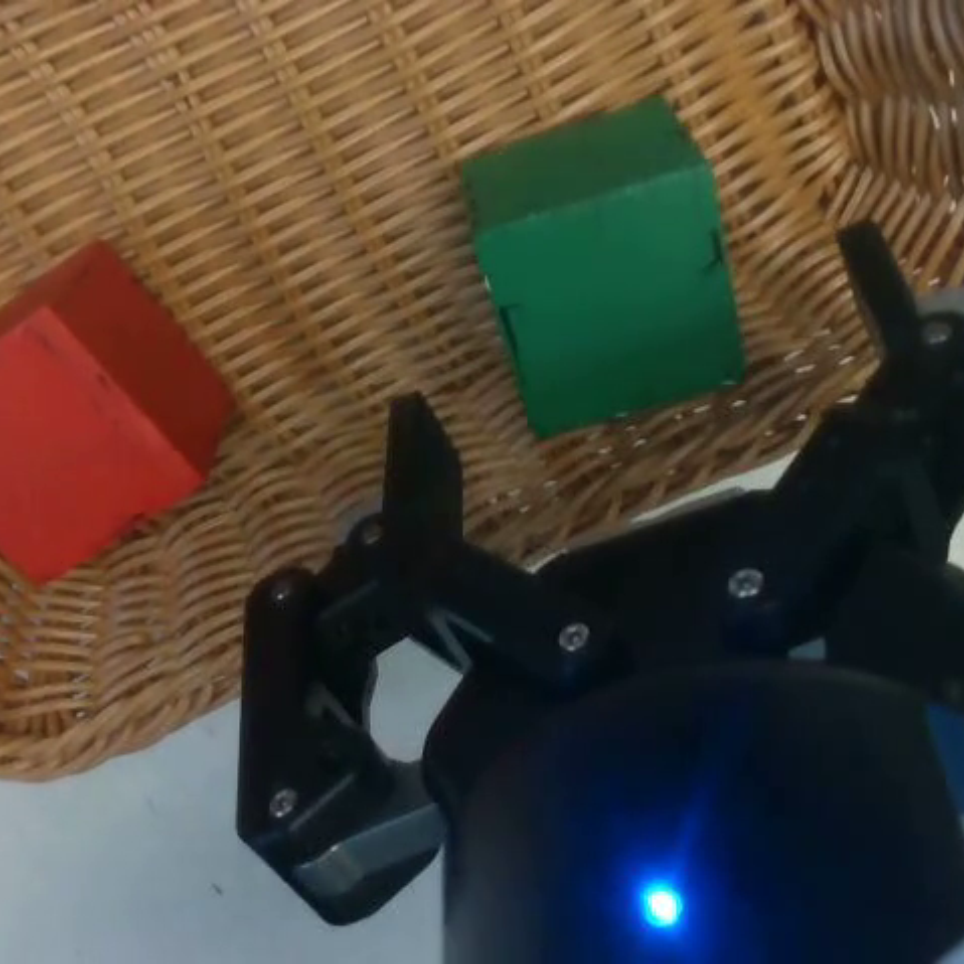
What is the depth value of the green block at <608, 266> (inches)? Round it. Roughly 10 in.
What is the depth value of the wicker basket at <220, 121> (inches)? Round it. Roughly 11 in.
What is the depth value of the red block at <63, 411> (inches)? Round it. Roughly 10 in.
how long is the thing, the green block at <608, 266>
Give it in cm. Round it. It's about 7 cm long.
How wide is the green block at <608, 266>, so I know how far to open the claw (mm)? My estimate is 48 mm.
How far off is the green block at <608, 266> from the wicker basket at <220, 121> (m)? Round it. That's roughly 0.10 m.
